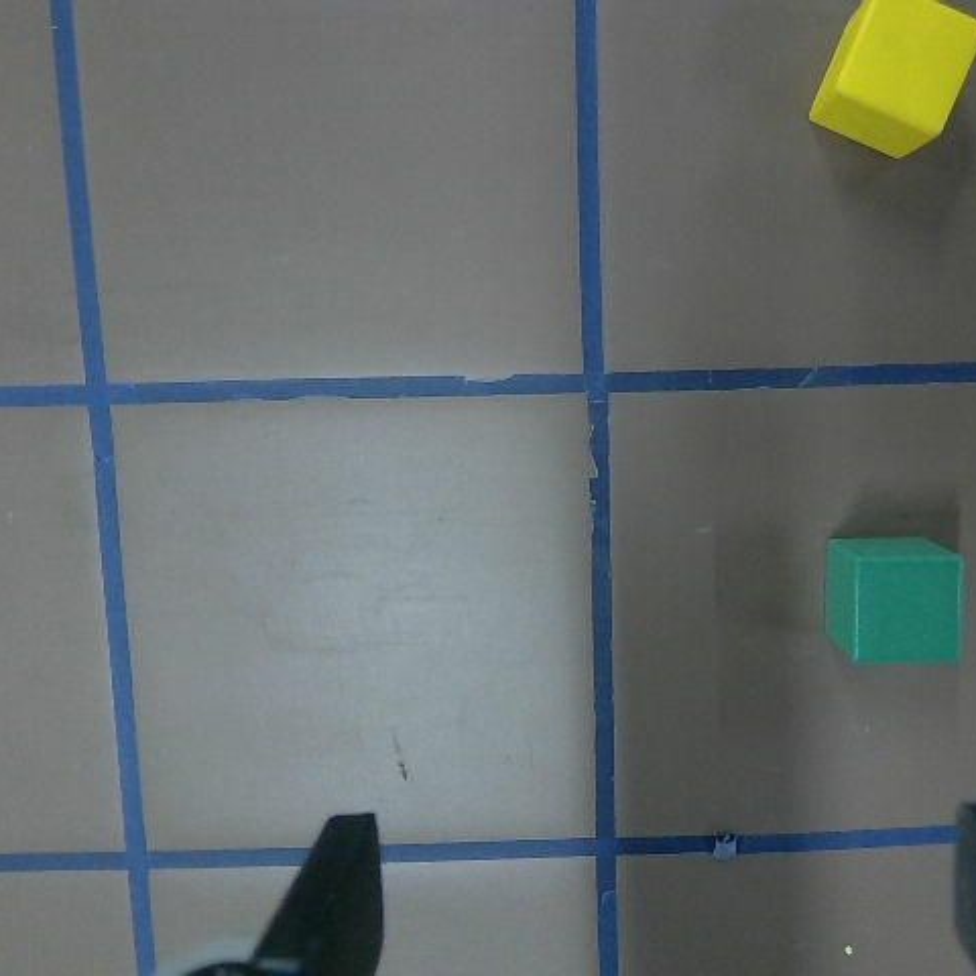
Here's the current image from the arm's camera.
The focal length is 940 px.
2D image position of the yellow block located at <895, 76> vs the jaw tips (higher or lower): higher
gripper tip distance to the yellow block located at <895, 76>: 34.3cm
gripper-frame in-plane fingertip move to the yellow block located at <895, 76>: 11.5cm right, 20.4cm up
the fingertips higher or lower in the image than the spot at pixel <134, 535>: lower
